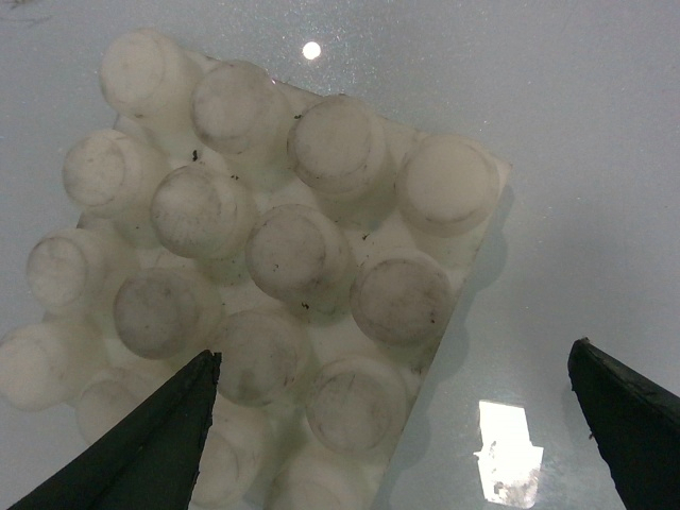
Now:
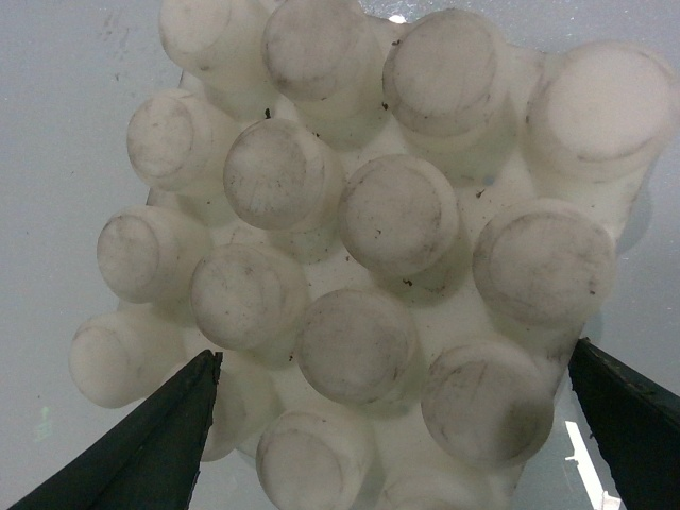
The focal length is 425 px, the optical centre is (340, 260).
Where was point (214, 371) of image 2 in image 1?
on the gripper
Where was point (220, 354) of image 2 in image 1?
on the gripper
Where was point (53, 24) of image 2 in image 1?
out of view
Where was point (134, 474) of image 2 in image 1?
on the gripper
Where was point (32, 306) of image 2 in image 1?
out of view
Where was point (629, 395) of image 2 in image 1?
on the gripper
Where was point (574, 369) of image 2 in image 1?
on the gripper
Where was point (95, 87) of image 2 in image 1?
out of view
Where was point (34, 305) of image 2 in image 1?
out of view
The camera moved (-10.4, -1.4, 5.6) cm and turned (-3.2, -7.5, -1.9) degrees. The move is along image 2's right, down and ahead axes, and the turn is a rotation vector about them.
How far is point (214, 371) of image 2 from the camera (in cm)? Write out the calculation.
Same point in image 1: it moves with the camera, so can't triangulate
Depth by eye ≈ 9.8 cm
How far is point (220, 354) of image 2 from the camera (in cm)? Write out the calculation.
Same point in image 1: it moves with the camera, so can't triangulate
Depth by eye ≈ 11.1 cm
